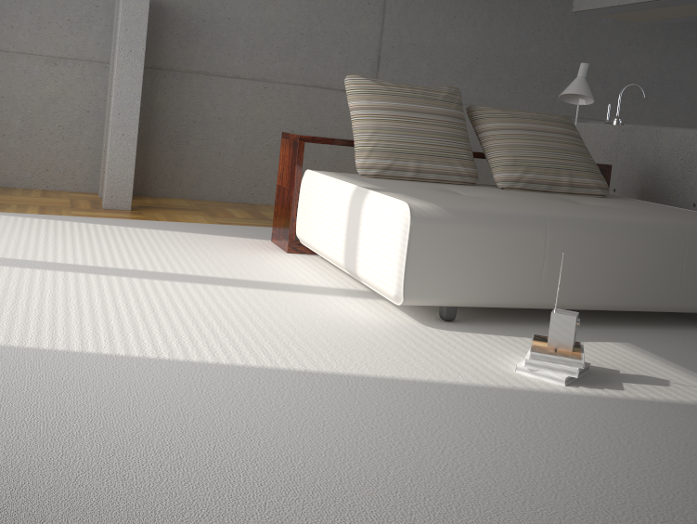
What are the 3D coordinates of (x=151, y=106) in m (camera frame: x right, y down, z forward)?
(-1.67, -1.31, 6.83)

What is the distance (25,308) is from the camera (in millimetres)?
3152

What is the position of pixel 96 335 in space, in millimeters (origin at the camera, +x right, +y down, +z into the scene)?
(-884, 257, 2917)

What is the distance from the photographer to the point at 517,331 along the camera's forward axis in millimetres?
3672

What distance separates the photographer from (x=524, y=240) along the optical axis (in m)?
3.65

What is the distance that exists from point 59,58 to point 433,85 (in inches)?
132

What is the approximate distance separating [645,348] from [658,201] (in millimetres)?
2691

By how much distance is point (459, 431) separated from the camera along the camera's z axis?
7.91 feet

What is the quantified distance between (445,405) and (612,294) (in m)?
1.57

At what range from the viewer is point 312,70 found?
7.23 metres

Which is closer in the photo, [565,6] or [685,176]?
[685,176]

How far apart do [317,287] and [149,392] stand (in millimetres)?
1745

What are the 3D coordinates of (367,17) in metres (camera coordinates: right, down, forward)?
(0.17, -2.23, 7.30)

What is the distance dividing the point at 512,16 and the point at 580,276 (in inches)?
186

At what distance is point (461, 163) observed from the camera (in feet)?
16.1

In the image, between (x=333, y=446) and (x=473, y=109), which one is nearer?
(x=333, y=446)

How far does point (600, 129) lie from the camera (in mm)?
6621

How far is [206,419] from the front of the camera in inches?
90.0

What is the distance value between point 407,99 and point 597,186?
1.30 m

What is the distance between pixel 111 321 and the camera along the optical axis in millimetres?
3108

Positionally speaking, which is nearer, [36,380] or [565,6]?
[36,380]

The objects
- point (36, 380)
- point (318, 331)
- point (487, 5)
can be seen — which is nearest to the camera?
point (36, 380)

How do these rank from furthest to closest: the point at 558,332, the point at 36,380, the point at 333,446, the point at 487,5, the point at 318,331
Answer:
1. the point at 487,5
2. the point at 318,331
3. the point at 558,332
4. the point at 36,380
5. the point at 333,446
